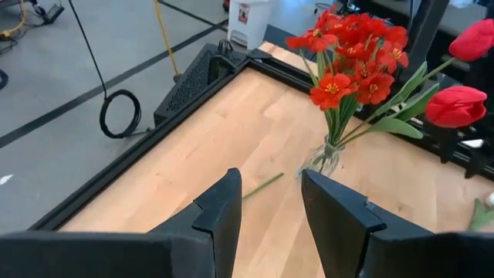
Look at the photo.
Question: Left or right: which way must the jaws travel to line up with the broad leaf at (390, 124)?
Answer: right

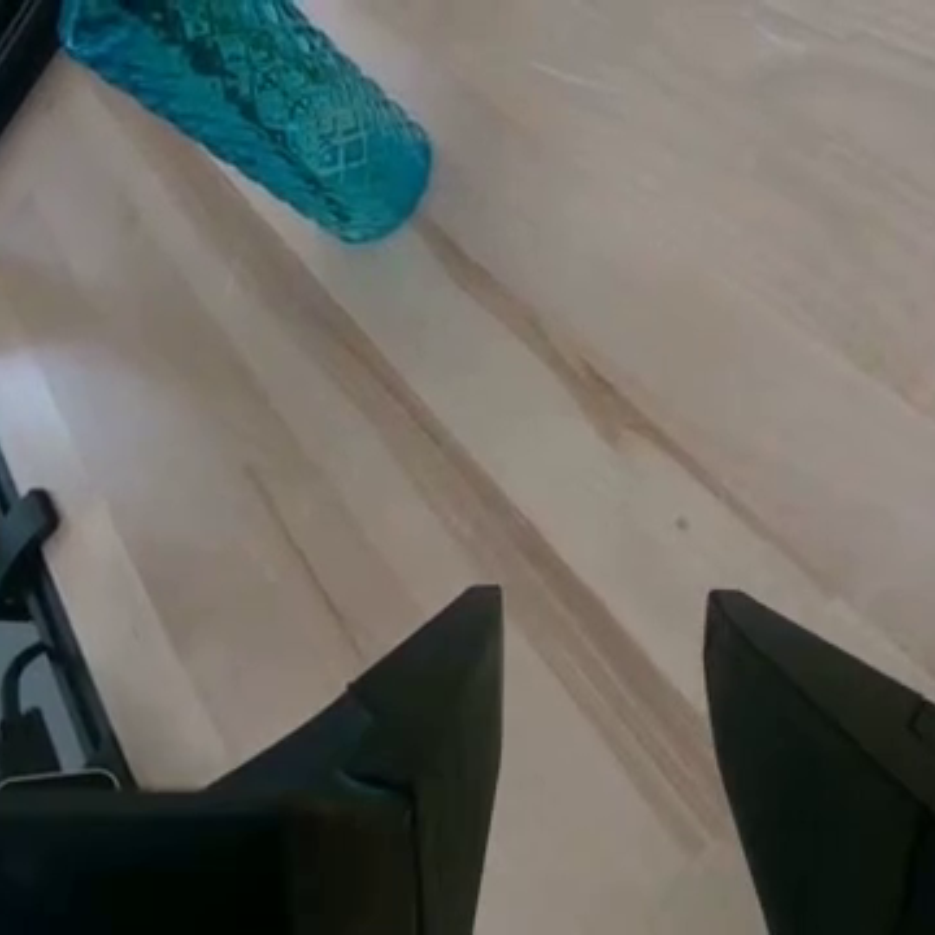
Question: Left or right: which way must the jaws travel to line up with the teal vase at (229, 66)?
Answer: left

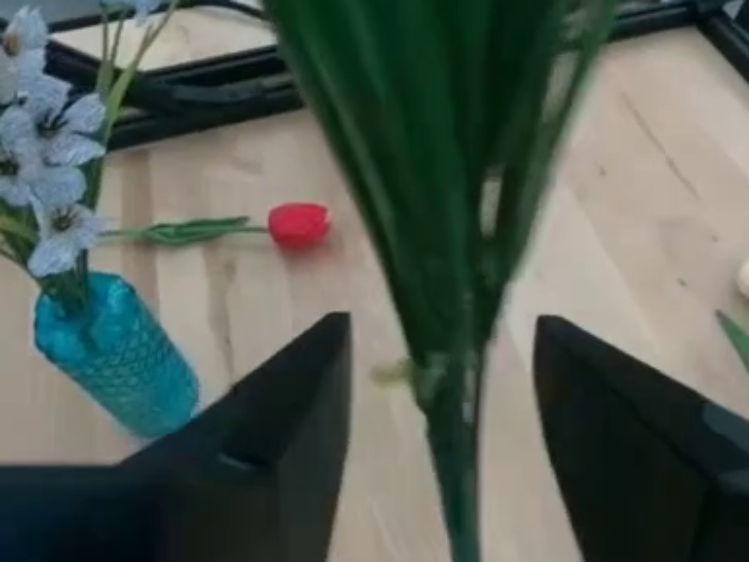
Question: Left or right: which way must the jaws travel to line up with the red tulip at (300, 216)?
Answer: left

